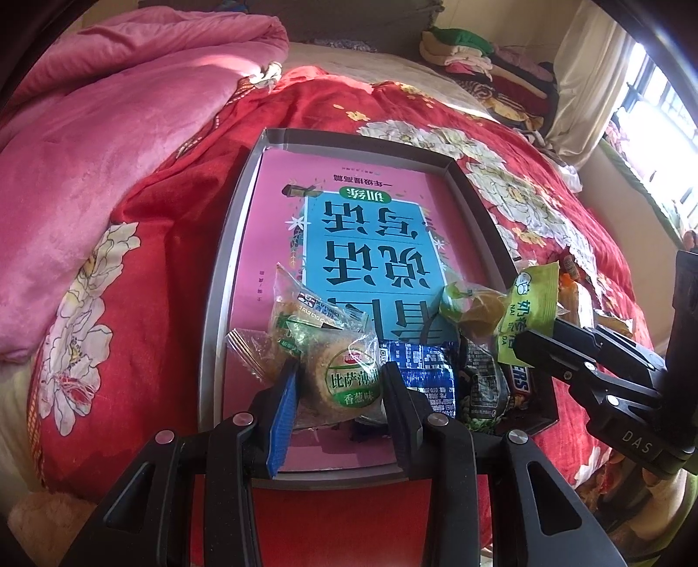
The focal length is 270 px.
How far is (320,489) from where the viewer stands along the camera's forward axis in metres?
0.100

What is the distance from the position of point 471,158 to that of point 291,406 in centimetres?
41.4

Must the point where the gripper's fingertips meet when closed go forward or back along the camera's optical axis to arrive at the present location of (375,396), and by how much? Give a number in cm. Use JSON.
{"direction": "back", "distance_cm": 2.1}

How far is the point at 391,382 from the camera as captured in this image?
0.103m

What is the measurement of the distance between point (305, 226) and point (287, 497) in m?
0.192

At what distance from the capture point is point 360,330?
124 mm

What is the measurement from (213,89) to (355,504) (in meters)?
0.504

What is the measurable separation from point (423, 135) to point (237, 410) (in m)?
0.439

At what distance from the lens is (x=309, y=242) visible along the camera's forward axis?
203 mm

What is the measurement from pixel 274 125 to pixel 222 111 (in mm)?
88

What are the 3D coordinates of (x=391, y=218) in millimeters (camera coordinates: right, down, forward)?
(44, -73, 236)

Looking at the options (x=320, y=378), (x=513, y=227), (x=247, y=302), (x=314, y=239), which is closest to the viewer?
(x=320, y=378)

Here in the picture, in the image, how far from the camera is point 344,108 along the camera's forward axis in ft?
1.171

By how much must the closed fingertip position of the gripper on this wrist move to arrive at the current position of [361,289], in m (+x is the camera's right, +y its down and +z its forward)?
(0.013, -0.041, 0.061)

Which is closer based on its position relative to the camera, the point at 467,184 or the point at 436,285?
the point at 436,285

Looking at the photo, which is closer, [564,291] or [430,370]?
[430,370]

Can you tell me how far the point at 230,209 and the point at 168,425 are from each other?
0.487 feet

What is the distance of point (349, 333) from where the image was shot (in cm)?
12.0

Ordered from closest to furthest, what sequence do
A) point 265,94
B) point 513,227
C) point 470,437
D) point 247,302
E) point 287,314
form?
point 470,437 → point 287,314 → point 247,302 → point 513,227 → point 265,94

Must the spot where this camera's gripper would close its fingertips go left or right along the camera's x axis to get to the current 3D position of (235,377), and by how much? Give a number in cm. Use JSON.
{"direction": "left", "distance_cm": 6.2}

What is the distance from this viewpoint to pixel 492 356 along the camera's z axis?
0.153 meters

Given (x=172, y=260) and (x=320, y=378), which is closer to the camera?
(x=320, y=378)

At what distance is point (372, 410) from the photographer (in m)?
0.114

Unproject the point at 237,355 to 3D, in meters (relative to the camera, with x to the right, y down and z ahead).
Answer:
(-0.055, 0.029, 0.129)

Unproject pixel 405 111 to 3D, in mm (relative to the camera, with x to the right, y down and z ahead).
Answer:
(122, -368, 426)

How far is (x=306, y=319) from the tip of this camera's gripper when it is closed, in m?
0.031

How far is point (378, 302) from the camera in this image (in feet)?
0.621
